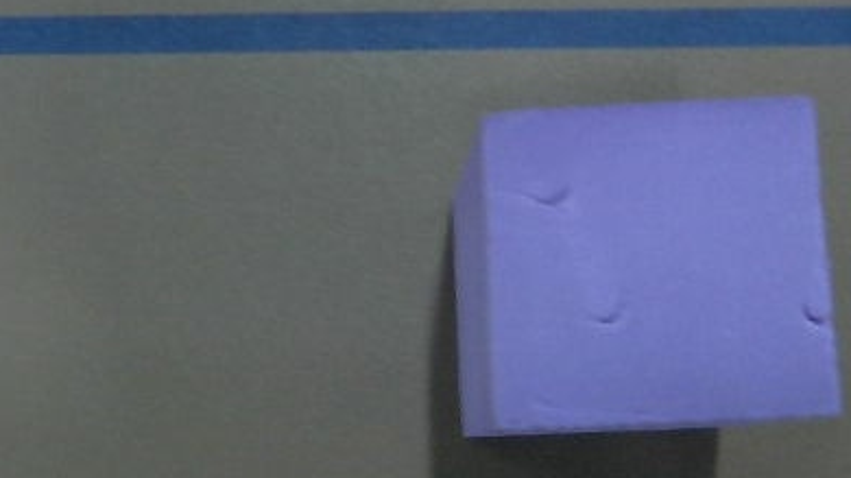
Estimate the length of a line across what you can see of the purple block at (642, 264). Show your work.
Actual span ≈ 6.0 cm
Edges: (634, 106), (652, 426)
Apparent span = √((652 - 634)² + (426 - 106)²) = 321 px
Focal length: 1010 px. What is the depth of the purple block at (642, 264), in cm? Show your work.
Depth = focal length × actual span / apparent span = 1010 × 6.0 / 321 = 18.9 cm
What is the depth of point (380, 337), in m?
0.246
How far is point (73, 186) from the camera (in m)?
0.255
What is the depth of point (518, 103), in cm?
25.0
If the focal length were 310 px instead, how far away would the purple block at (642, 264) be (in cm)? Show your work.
Depth = focal length × actual span / apparent span = 310 × 6.0 / 321 = 5.8 cm
